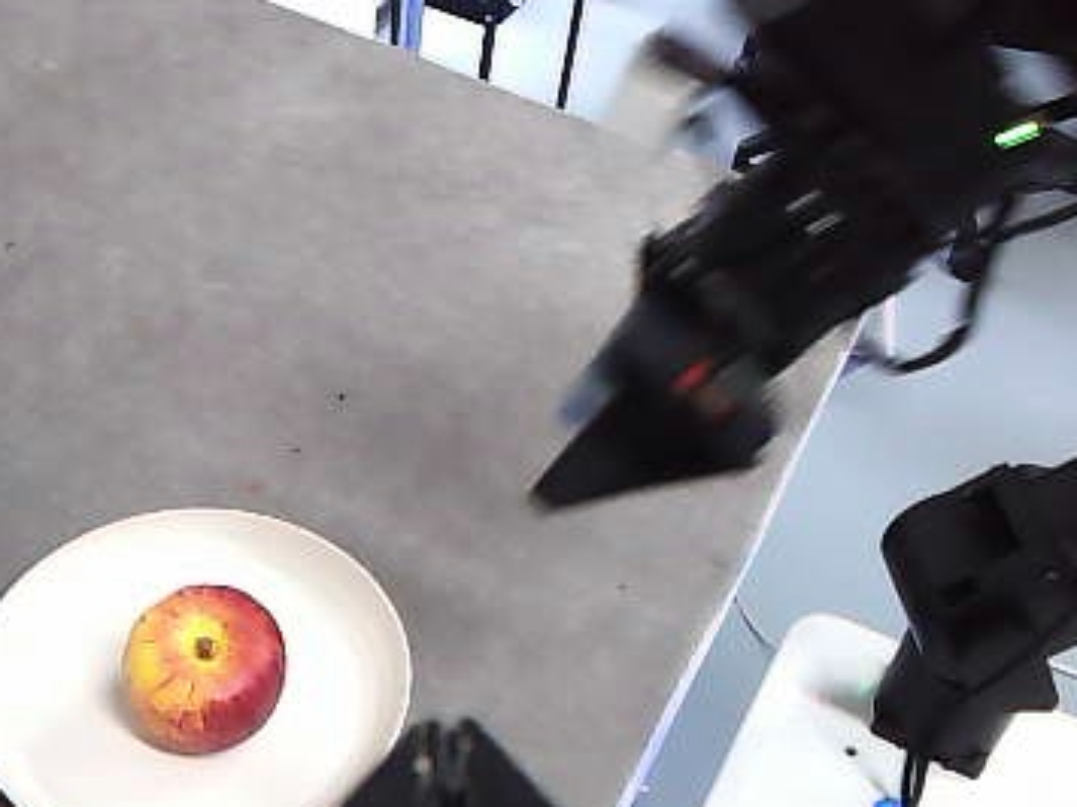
Would pulling the plate seen at column 128, row 802 to the left bring it closer to the centre of the photo? -> no
To push the plate seen at column 128, row 802 off the farther of the photo's left and right edges, which side of it do I poke, right or left? -> left
Scanned at equal distance, which of the apple or the plate seen at column 128, row 802 would fill more pixels of a time-of-flight sensor's image? -> the plate
